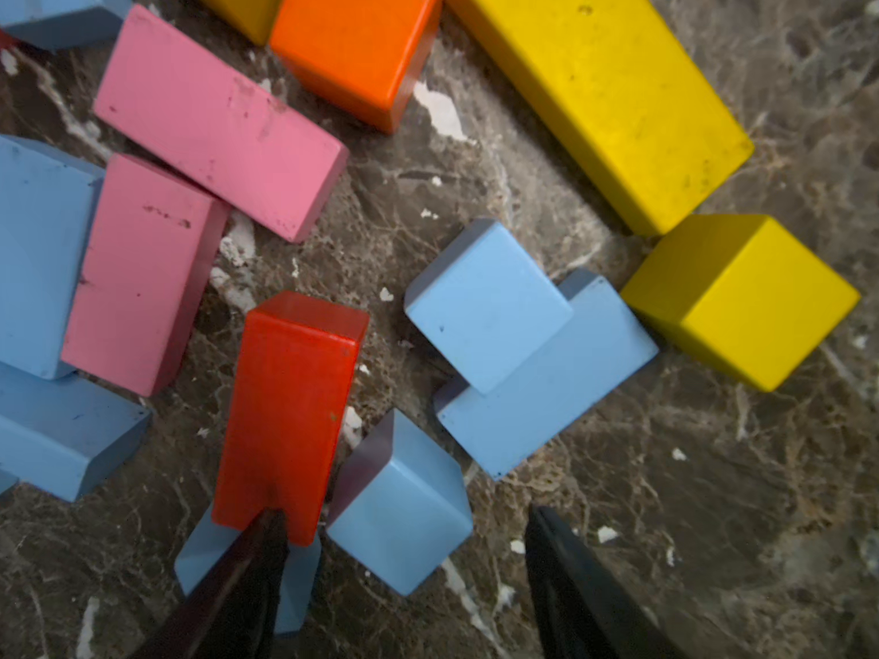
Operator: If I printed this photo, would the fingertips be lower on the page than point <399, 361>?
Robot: Yep.
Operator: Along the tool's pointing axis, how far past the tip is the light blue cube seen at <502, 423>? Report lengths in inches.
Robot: Roughly 1.0 inches.
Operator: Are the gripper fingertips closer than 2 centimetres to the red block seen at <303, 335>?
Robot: Nope.
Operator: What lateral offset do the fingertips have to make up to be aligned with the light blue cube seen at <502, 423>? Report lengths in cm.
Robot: 3.1 centimetres to the right.
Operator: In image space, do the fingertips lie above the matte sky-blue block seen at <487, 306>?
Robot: Nope.
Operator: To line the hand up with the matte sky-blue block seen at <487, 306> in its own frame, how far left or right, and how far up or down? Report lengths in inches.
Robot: 0.8 inches to the right, 1.8 inches up.
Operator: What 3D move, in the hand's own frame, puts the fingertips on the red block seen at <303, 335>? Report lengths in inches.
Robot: 0.9 inches to the left, 1.5 inches up, 0.8 inches forward.
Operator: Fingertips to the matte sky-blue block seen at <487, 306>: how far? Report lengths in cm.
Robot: Roughly 5.4 centimetres.
